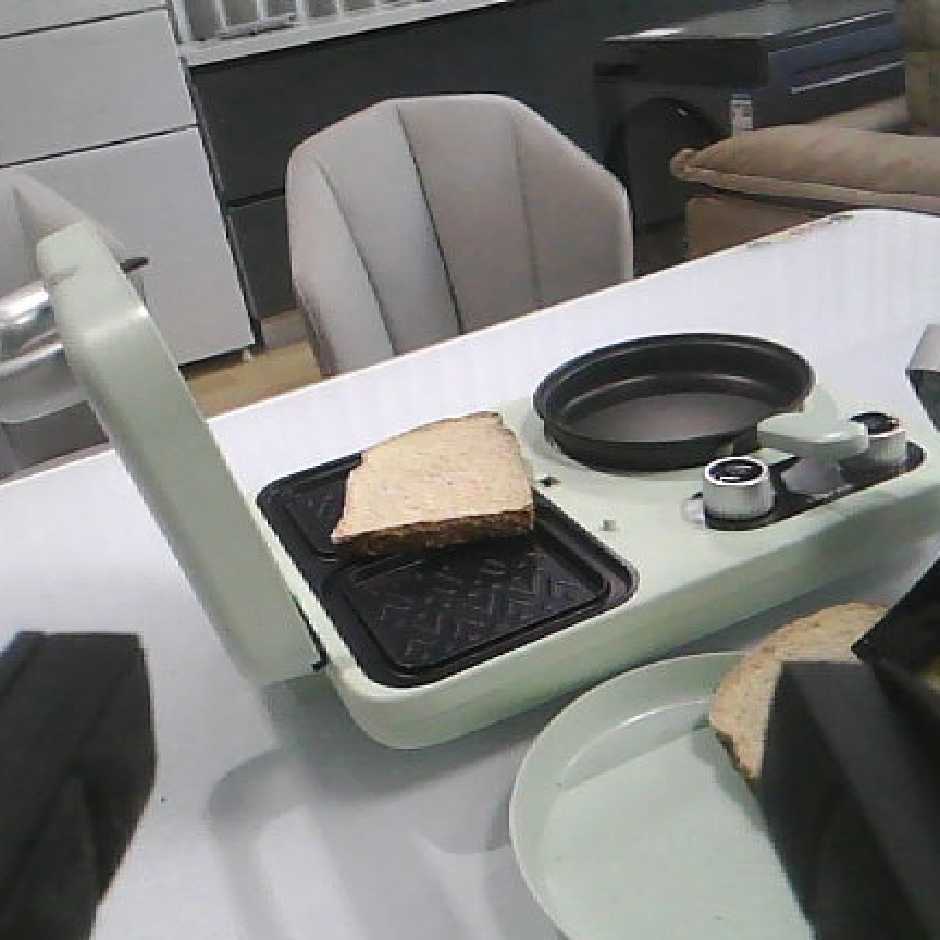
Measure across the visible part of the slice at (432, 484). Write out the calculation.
Actual span ≈ 10.1 cm
Edges: (347, 498), (525, 469)
Apparent span = √((525 − 347)² + (498 − 469)²) = 180 px
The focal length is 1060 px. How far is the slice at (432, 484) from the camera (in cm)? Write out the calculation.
Depth = focal length × actual span / apparent span = 1060 × 10.1 / 180 = 59.5 cm
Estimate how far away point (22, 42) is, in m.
2.921
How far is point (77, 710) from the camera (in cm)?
9.3
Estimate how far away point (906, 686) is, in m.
0.097
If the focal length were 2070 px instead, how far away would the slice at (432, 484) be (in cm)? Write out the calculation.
Depth = focal length × actual span / apparent span = 2070 × 10.1 / 180 = 116.2 cm
